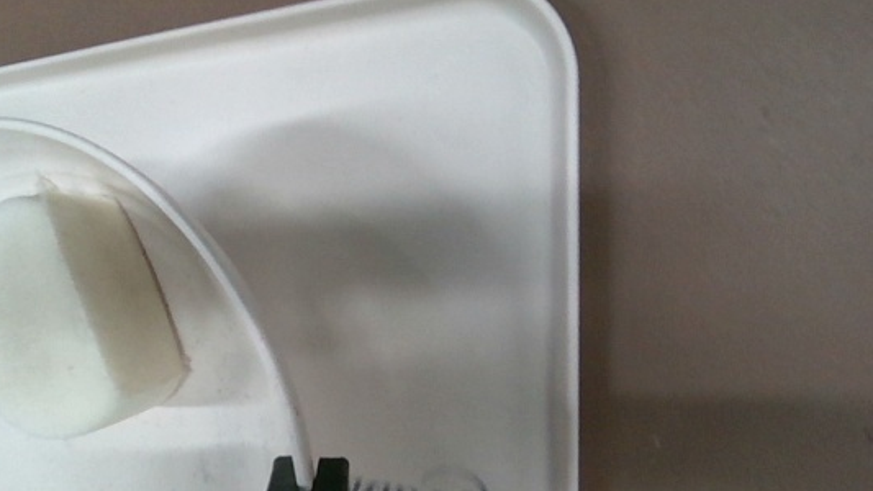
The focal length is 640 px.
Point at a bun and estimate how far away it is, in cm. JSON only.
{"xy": [72, 306], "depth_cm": 17.2}
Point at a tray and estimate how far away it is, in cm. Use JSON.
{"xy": [449, 161], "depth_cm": 20.4}
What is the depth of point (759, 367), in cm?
17.2
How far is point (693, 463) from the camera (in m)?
0.182
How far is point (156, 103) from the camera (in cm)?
25.7
